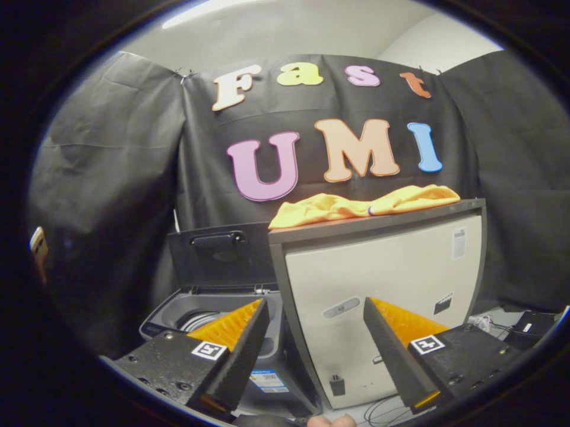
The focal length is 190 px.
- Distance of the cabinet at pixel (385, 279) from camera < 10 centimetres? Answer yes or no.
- No.
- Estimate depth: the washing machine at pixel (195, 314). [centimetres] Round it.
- 47 centimetres.
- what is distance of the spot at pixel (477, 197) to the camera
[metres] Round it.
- 0.68 metres.
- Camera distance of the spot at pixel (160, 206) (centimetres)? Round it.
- 62 centimetres.
